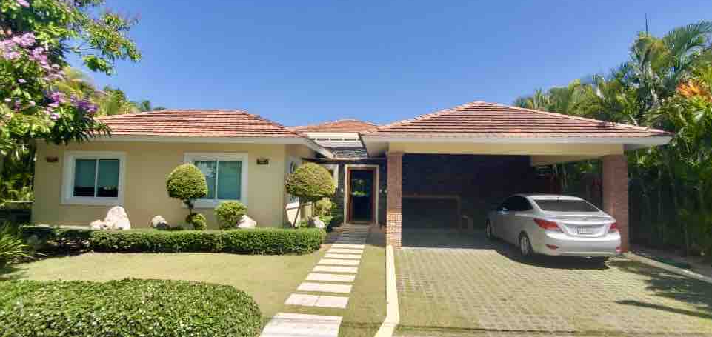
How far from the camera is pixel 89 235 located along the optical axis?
8.38 m

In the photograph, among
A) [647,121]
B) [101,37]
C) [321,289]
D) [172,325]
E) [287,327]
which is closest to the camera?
[172,325]

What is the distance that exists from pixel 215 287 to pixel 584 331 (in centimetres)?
464

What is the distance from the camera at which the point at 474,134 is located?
8.36 metres

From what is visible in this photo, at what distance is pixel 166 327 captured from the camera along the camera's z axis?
290cm

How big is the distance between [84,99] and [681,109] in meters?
14.4

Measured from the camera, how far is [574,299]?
4.93 metres

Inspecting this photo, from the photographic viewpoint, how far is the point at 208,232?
835 centimetres

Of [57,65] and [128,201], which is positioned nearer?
[57,65]

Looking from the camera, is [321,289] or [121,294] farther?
[321,289]

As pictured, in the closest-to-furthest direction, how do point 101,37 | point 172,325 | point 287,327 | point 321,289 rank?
point 172,325
point 287,327
point 321,289
point 101,37

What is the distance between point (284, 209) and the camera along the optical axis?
9874 mm

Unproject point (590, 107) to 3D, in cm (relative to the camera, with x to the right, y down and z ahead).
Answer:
(829, -216, 1051)

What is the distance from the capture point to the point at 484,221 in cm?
1281

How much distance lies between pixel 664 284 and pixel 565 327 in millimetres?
3811

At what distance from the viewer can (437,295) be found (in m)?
5.13

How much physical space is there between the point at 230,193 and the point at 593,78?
41.9 ft

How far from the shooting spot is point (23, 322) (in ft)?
9.85

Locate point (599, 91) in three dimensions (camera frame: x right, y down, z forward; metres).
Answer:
(8.08, -2.55, 9.87)

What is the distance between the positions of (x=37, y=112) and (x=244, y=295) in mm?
5234

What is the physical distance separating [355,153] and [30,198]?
58.1 feet

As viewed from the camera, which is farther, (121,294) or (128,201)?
(128,201)

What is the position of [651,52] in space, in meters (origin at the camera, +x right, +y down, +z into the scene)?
(8.65, -3.40, 8.65)
